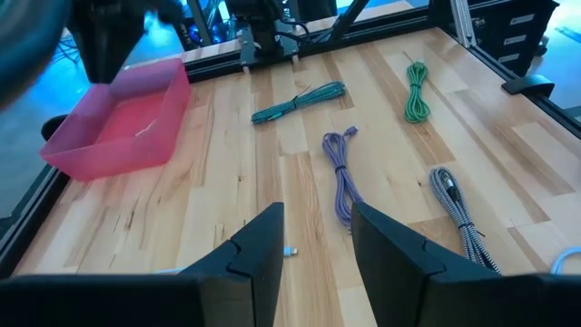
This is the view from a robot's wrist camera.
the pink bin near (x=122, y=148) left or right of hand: left
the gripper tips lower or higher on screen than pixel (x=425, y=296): higher
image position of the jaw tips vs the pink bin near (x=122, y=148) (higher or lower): lower
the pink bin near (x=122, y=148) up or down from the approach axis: down
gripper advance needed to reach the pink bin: 32.0 cm
